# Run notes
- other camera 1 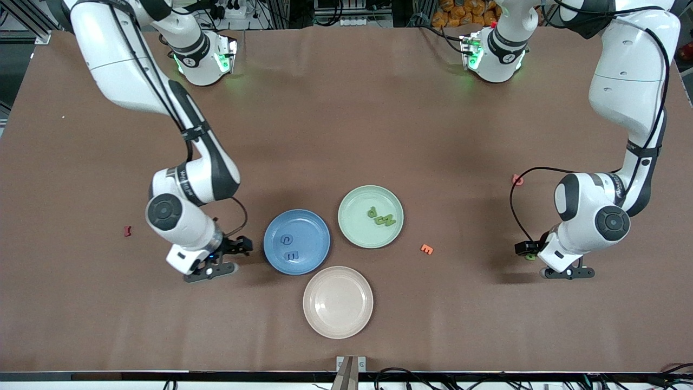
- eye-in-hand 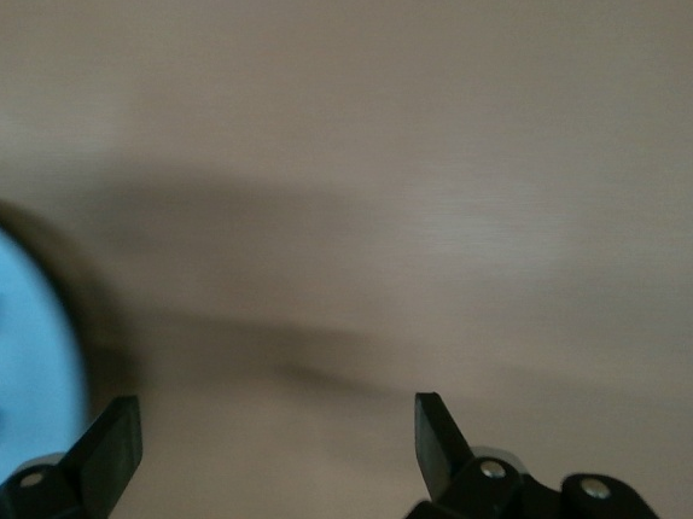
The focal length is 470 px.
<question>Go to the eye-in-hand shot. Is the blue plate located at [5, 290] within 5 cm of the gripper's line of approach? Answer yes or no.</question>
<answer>No.</answer>
